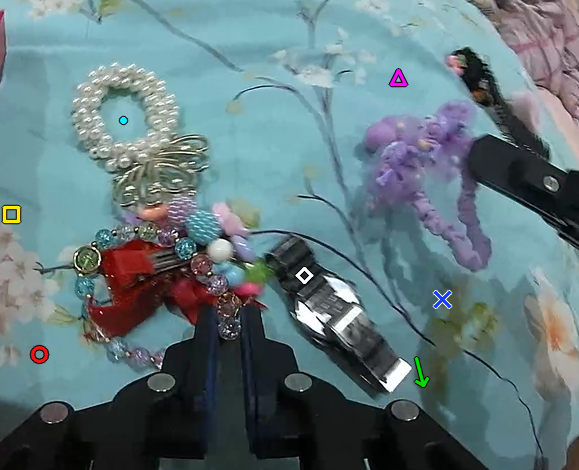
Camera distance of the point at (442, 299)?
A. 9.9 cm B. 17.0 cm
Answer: B. 17.0 cm
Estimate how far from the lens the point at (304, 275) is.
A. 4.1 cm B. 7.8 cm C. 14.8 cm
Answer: C. 14.8 cm
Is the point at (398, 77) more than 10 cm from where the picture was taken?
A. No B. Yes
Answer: B. Yes
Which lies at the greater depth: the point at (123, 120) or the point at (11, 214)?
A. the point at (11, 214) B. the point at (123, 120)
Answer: B. the point at (123, 120)
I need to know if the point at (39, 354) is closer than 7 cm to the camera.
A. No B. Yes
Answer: A. No
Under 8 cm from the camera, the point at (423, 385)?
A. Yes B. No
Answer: B. No
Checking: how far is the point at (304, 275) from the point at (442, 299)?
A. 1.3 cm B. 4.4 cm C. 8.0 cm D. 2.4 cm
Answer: C. 8.0 cm
